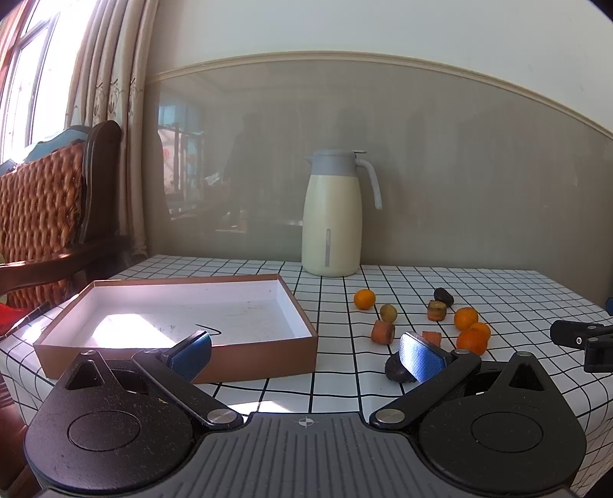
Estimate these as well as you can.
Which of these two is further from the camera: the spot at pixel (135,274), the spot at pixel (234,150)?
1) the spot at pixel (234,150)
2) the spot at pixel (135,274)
1

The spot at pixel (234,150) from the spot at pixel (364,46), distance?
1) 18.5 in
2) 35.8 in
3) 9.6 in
1

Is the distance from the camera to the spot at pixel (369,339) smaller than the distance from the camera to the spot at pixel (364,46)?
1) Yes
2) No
1

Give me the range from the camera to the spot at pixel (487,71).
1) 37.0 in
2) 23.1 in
2

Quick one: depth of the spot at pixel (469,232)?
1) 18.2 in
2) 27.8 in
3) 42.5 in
2

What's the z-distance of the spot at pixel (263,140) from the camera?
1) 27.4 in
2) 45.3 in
1

